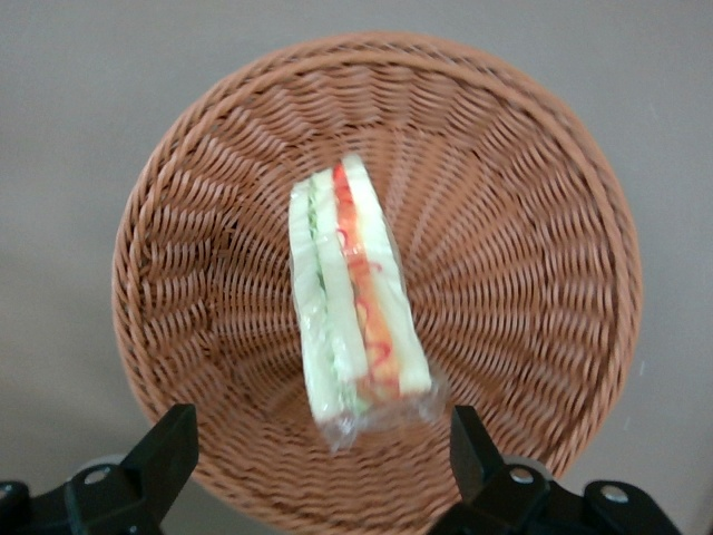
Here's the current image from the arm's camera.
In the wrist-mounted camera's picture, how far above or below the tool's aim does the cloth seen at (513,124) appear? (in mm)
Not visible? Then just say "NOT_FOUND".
NOT_FOUND
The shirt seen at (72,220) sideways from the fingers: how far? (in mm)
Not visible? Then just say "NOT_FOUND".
NOT_FOUND
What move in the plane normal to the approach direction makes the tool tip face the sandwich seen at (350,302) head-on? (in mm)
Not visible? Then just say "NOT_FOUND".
8 right and 36 up
